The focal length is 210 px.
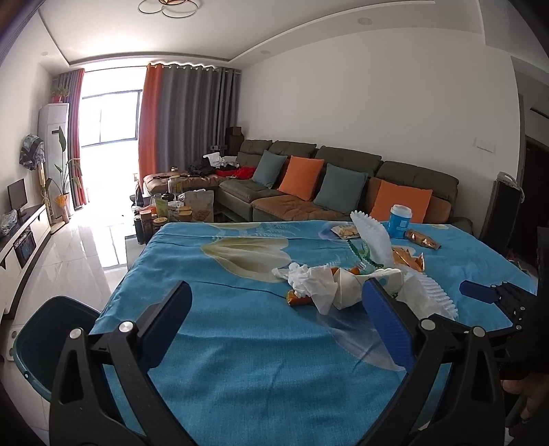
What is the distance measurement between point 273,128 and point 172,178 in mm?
1816

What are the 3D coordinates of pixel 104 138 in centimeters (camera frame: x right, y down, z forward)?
(-297.2, -144.2, 250.6)

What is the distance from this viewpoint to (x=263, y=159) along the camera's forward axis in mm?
2474

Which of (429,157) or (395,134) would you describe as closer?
(429,157)

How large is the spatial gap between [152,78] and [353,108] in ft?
10.448

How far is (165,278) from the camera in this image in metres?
0.272

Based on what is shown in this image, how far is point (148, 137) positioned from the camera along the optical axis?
9.344 feet

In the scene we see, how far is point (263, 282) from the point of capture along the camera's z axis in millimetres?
296

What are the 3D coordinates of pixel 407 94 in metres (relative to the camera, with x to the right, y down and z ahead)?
(1.200, -1.162, 1.387)

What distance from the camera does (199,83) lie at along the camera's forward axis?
9.894ft

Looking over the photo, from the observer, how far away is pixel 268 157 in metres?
2.427

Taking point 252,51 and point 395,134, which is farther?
point 252,51

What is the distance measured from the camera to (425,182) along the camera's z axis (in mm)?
1304

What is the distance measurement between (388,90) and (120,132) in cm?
397.3

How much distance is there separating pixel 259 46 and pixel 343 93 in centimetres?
156.4

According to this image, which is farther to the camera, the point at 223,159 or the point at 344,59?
the point at 223,159

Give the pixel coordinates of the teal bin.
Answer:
(45, 340)

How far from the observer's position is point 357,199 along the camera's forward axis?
1.579 meters
